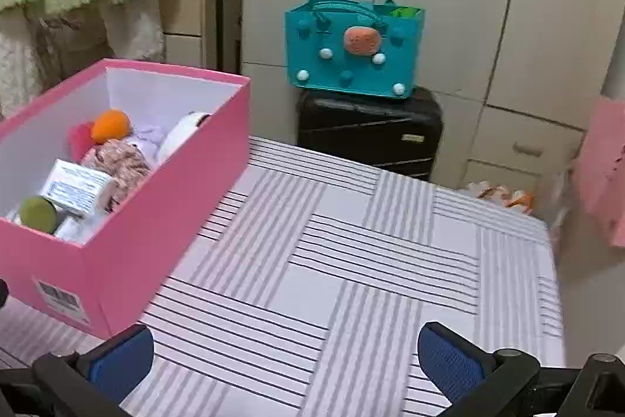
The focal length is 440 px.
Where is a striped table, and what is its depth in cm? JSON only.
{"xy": [379, 247], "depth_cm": 41.9}
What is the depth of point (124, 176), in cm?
38.1
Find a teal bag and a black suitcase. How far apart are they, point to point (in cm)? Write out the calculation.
Teal bag: pixel (325, 75), depth: about 97.0 cm
Black suitcase: pixel (370, 127), depth: about 98.3 cm
Gap across the image: about 16.1 cm
Depth gap = 98.3 - 97.0 = 1.3 cm
Straight-line distance = sqrt(gap across the image^2 + depth gap^2) = sqrt(16.1^2 + 1.3^2) = 16.2 cm
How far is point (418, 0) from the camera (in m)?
0.959
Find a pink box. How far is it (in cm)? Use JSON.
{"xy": [128, 247], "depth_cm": 29.8}
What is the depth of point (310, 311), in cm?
35.5
